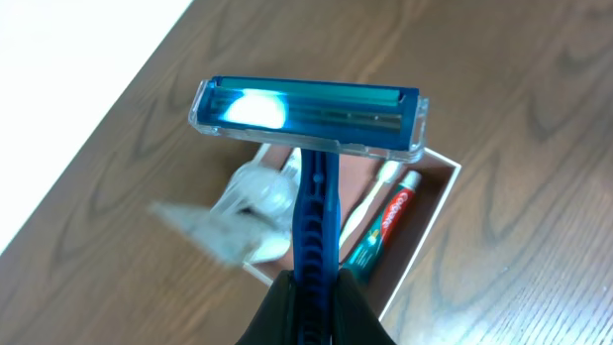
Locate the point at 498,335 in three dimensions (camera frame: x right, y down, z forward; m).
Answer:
(0.206, 0.175, 0.341)

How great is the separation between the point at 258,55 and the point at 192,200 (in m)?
0.240

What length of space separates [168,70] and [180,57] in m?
0.029

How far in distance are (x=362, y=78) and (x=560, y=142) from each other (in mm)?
248

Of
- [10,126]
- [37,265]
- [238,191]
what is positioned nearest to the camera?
[238,191]

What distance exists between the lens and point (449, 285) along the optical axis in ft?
1.190

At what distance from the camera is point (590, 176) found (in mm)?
355

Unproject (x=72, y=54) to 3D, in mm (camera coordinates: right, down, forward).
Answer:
(-320, -162, 436)

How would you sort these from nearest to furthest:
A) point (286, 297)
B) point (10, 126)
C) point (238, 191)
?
1. point (286, 297)
2. point (238, 191)
3. point (10, 126)

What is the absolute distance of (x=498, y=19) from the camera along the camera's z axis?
0.418 m

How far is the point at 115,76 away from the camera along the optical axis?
50.4cm

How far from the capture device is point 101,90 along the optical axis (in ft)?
1.628

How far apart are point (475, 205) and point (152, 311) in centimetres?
44.2

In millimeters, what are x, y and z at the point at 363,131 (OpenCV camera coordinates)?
(12, -9, 68)

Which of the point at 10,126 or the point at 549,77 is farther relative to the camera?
the point at 10,126

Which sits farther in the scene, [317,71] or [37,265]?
[37,265]

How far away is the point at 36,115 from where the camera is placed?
439mm

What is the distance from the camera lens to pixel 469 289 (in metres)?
0.357

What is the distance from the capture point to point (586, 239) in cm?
34.3

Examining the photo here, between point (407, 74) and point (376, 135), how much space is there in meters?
0.402

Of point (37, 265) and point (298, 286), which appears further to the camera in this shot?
point (37, 265)

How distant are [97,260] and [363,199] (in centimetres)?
40.1

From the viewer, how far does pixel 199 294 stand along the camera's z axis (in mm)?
428
